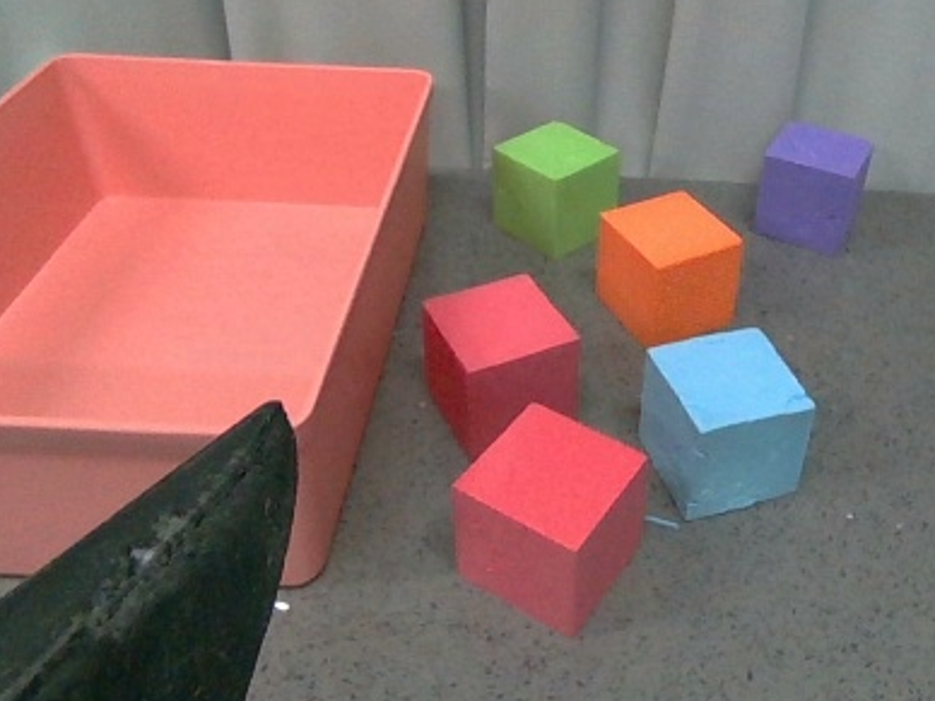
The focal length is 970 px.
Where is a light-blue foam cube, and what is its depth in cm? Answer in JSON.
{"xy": [728, 413], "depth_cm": 42.9}
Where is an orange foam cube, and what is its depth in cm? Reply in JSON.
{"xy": [668, 261], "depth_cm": 53.0}
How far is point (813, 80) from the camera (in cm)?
70.0
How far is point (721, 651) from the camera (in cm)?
39.6
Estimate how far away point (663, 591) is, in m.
0.419
